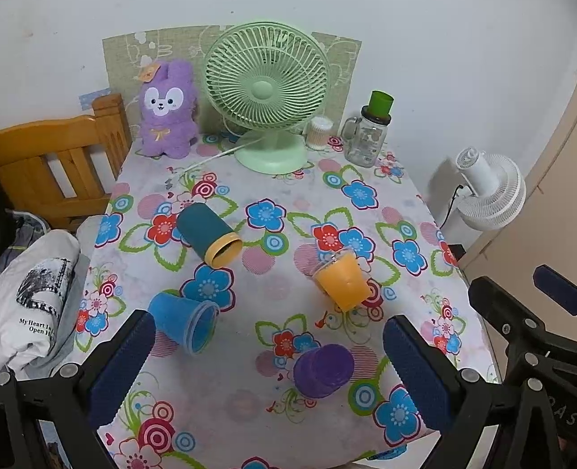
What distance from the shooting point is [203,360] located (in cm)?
33.6

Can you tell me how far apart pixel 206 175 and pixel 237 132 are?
0.592 feet

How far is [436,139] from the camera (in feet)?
2.611

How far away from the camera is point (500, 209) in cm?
67.2

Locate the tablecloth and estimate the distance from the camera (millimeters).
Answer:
[292, 199], 549 millimeters

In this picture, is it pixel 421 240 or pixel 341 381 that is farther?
pixel 421 240

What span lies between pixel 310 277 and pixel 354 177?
11.81 inches

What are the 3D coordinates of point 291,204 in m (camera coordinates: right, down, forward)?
(0.006, -0.058, 0.540)

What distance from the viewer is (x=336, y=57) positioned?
555 mm

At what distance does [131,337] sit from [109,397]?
0.026 m

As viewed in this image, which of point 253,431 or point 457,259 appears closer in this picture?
point 253,431

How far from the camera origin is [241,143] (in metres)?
0.620

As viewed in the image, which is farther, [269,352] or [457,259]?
[457,259]

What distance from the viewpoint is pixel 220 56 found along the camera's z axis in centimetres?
35.7

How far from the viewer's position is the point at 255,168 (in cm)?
58.8

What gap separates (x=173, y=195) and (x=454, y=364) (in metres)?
0.617

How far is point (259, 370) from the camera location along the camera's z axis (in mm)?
341

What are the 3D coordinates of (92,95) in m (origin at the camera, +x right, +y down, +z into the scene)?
(-0.475, -0.347, 0.483)
